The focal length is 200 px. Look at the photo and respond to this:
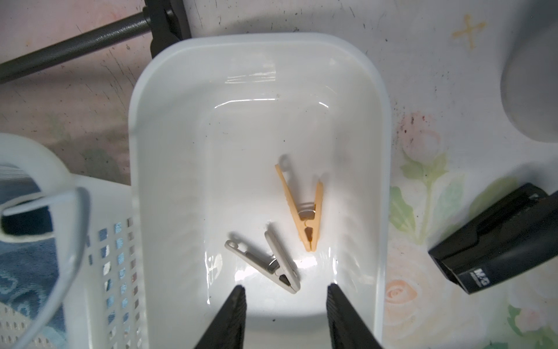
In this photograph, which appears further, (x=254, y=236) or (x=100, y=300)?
(x=254, y=236)

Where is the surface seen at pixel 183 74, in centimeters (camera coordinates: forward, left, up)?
(13.3, 6.7, 6.8)

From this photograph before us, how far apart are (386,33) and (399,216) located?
149mm

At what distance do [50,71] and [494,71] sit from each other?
41.0cm

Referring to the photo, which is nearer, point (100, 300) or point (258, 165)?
point (100, 300)

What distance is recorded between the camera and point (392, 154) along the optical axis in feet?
0.568

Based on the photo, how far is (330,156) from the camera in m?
0.175

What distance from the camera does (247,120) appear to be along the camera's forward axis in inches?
7.06

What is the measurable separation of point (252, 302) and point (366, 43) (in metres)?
0.247

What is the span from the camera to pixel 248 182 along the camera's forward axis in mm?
186

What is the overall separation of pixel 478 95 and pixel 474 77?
0.046 ft

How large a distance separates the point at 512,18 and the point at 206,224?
0.308m

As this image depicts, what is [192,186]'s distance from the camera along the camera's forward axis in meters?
0.184

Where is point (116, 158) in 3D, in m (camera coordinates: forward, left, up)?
(0.197, 0.167, 0.021)

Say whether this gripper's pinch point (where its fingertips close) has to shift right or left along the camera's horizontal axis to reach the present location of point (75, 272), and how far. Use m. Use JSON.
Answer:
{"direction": "left", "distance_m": 0.100}

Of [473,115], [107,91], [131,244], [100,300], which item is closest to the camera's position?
[100,300]

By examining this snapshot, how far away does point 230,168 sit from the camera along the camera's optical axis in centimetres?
18.6

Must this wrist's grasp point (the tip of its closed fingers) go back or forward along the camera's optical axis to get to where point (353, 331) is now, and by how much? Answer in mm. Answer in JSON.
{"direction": "back", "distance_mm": 30}

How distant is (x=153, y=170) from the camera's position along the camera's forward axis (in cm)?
14.0

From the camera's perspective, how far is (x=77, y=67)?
19.4 centimetres

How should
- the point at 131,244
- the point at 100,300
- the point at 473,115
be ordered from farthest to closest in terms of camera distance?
the point at 473,115 → the point at 131,244 → the point at 100,300

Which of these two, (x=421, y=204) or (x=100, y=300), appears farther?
(x=421, y=204)

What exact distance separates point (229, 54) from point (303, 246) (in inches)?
6.20

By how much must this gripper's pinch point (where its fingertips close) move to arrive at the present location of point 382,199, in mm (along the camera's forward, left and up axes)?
(22, -59, 40)

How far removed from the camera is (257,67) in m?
0.138

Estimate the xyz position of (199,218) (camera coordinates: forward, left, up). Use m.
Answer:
(0.190, 0.080, -0.034)

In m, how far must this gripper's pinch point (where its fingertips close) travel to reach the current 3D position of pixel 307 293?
0.111
